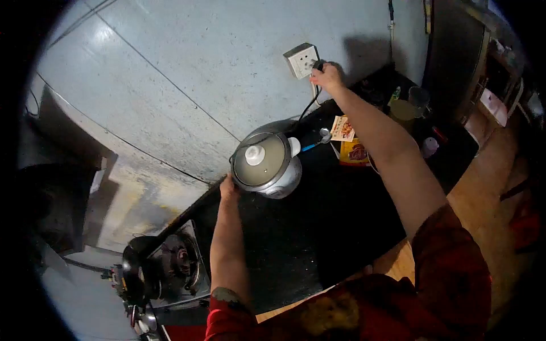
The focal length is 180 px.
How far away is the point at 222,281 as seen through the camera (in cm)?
25.4

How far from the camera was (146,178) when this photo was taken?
49.2cm

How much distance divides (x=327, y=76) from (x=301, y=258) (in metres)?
0.534

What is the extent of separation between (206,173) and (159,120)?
30.8 centimetres

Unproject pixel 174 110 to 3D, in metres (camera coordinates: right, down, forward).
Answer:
(-0.303, -0.163, 0.395)

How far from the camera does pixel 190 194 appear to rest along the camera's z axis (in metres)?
0.694

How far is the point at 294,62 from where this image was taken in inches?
16.52

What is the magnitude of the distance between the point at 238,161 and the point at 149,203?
1.548 feet

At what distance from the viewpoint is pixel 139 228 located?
0.635 metres

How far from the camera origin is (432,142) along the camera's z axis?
40.7 centimetres

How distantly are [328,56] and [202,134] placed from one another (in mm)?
485

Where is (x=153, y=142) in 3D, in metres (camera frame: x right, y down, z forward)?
(-0.397, -0.082, 0.419)

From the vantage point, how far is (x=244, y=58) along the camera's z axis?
0.386 meters

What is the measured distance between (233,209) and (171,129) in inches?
11.81

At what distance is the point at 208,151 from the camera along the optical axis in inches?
22.65

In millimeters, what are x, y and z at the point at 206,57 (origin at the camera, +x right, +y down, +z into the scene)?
(-192, -275, 336)

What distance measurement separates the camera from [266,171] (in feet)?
1.584

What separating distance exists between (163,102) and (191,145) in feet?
0.605
